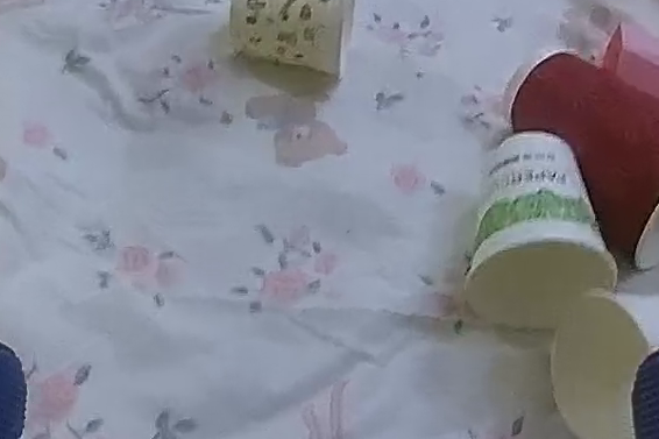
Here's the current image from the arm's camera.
I'm curious how long the cup at <539, 249> is. [millimetres] Answer in a sentence.
End to end, the cup at <539, 249> spans about 94 mm.
The cup at <539, 249> is how far from the camera, in millimetres? Answer in a sentence.
The range from the camera to the cup at <539, 249> is 315 mm.
